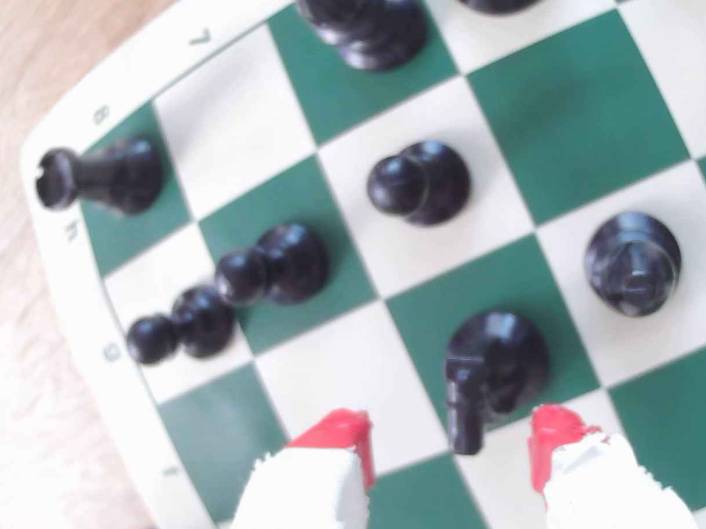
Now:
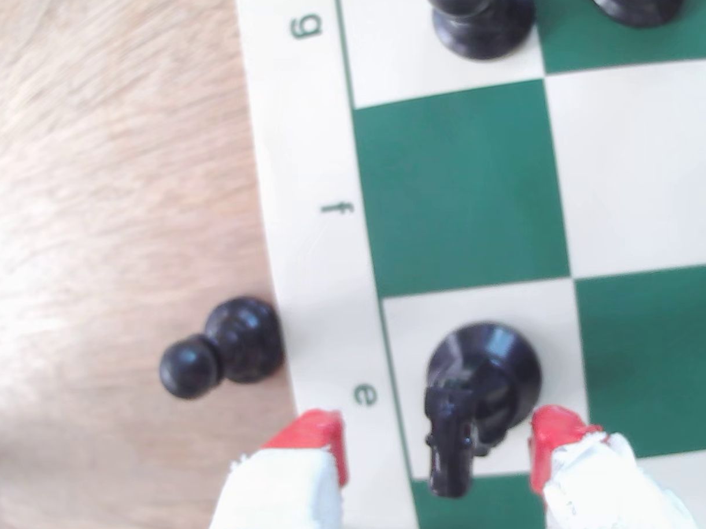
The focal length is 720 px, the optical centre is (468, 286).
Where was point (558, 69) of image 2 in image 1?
[260, 352]
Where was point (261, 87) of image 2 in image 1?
[105, 398]
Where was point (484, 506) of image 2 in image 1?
out of view
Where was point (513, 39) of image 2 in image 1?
[223, 341]
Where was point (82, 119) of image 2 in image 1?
[19, 425]
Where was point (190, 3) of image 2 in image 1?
[47, 341]
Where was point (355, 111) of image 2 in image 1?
[159, 408]
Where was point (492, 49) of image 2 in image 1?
[214, 352]
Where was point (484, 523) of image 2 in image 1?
out of view
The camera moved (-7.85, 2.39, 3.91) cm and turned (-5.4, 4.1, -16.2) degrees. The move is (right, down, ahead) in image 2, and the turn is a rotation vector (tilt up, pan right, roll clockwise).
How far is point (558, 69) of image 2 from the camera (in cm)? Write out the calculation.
Same point in image 1: (260, 352)
Lens distortion: too large to triangulate
Estimated depth ≈ 12.4 cm
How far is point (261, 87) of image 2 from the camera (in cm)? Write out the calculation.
Same point in image 1: (105, 398)
Lens distortion: too large to triangulate
Estimated depth ≈ 13.4 cm
